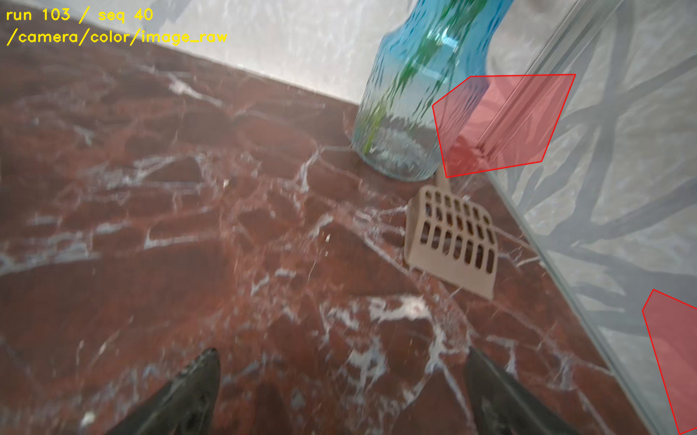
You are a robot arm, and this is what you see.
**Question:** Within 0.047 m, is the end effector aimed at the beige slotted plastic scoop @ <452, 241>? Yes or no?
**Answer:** no

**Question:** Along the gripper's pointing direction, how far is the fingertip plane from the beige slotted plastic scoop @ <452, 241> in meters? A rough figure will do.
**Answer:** 0.13

